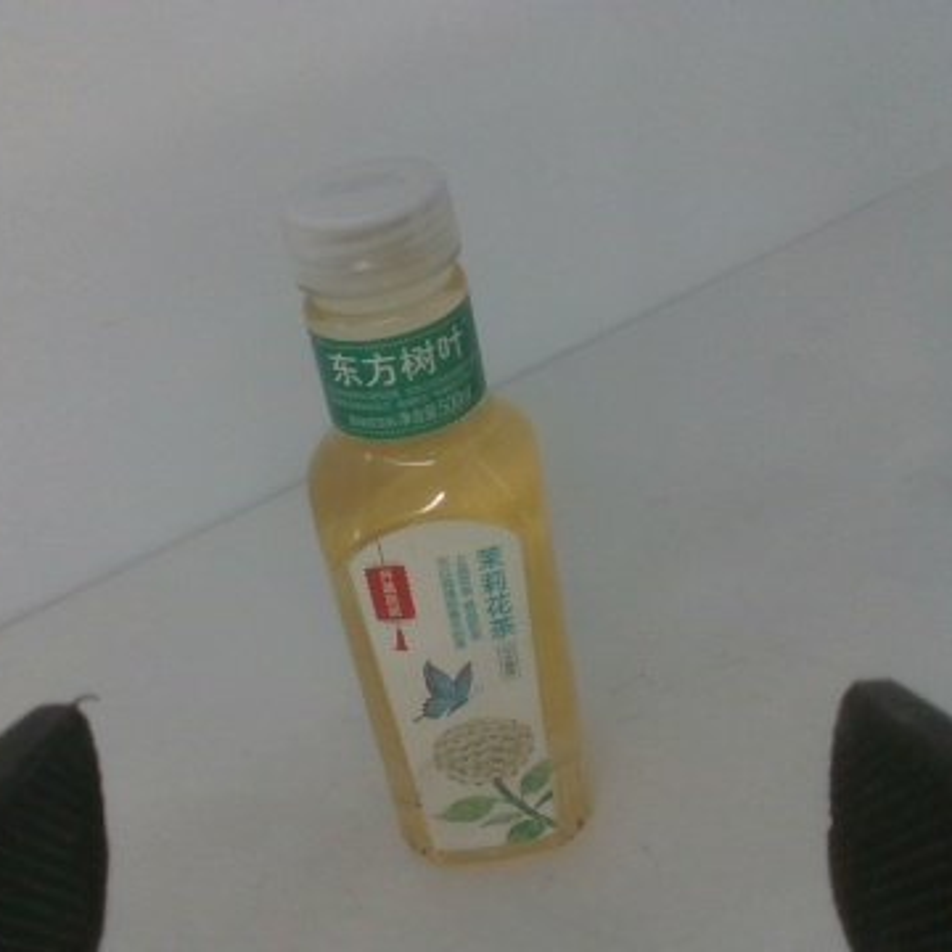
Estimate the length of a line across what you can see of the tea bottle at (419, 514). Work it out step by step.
Physical size ≈ 5.7 cm
Edges: (317, 531), (544, 495)
Size in the image = √((544 − 317)² + (531 − 495)²) = 230 px
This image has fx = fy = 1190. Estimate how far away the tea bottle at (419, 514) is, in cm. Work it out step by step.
Depth = focal length × physical size / size in the image = 1190 × 5.7 / 230 = 29.5 cm
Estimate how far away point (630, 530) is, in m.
0.487
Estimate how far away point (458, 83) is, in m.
0.525
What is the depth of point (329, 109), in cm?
50.0
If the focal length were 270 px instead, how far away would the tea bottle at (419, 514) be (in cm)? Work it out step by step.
Depth = focal length × physical size / size in the image = 270 × 5.7 / 230 = 6.7 cm
